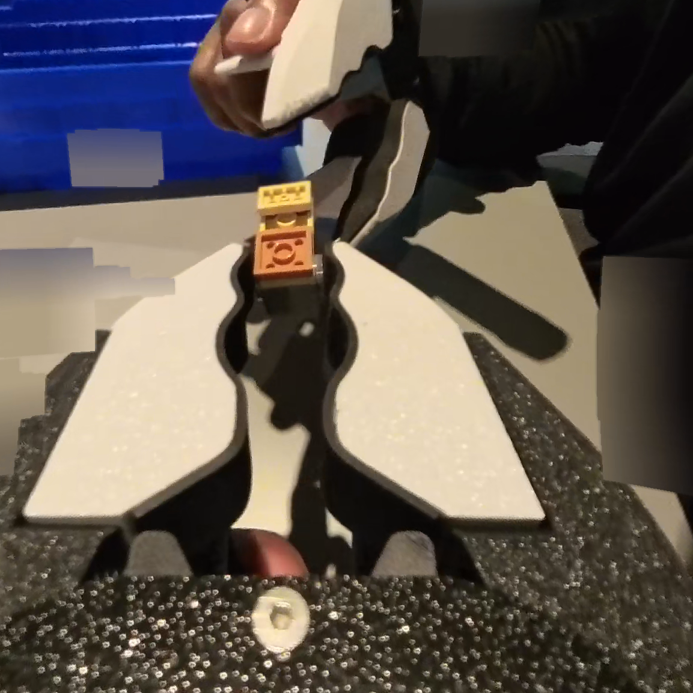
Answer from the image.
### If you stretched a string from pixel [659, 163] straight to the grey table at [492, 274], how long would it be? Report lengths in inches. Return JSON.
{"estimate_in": 4.8}

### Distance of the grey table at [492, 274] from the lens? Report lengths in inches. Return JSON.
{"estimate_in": 13.8}

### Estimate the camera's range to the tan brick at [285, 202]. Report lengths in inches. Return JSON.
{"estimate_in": 5.4}

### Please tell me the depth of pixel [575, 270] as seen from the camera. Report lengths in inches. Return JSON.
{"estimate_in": 14.2}

